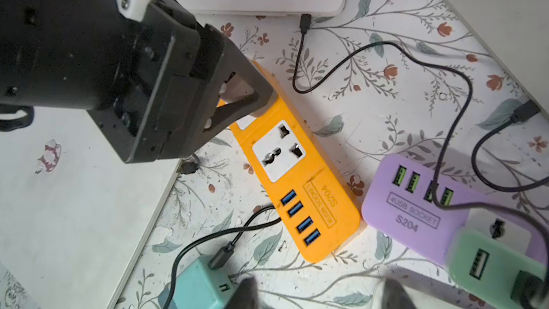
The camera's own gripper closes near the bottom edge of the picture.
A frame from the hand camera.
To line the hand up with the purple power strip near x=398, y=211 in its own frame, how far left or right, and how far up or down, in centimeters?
right by 5.0, down by 5.7

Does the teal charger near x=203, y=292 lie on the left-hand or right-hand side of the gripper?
left

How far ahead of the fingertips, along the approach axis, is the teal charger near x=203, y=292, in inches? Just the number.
3.8

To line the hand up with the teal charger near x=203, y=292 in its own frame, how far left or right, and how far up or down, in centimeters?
left by 8.7, down by 12.9

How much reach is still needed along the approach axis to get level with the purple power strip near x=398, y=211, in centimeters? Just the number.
10.0

